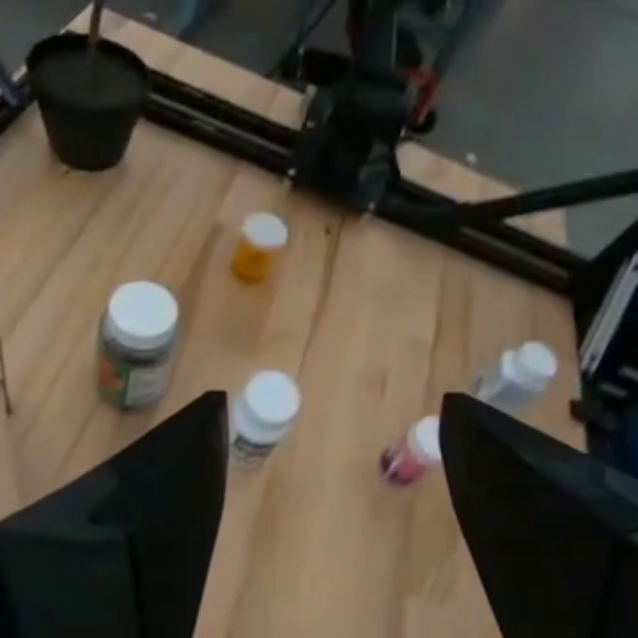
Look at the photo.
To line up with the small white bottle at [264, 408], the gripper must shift left.
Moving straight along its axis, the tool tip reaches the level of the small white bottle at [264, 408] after 11.3 in.
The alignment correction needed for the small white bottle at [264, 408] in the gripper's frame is 1.2 in to the left and 6.0 in down.
